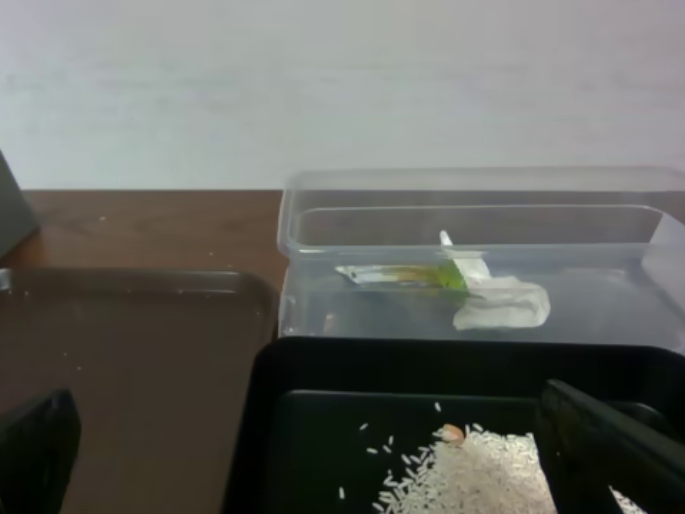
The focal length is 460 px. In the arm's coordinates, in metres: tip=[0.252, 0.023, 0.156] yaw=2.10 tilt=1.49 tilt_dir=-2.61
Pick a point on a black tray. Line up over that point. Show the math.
Black tray: pixel (331, 384)
Spot straight below the gripper: below the image
Error right in the image: about 0.015 m
Error up in the image: about 0.168 m
Image right, in the arm's axes = (cos(yaw), sin(yaw)) = (cos(2.10), sin(2.10)) = (-0.505, 0.863)
Image up, in the arm's axes = (-sin(yaw), cos(yaw)) = (-0.863, -0.505)
Move = error right * image right + error up * image up = 0.015 * (-0.505, 0.863) + 0.168 * (-0.863, -0.505) = (-0.153, -0.072) m
Goal = tip + move = (0.252, 0.023) + (-0.153, -0.072) = (0.099, -0.049) m
Length of the move = sqrt((-0.153)^2 + (-0.072)^2) = 0.169 m
Lined up before moving (within 0.02 m)? 0.169 >= 0.02, so no
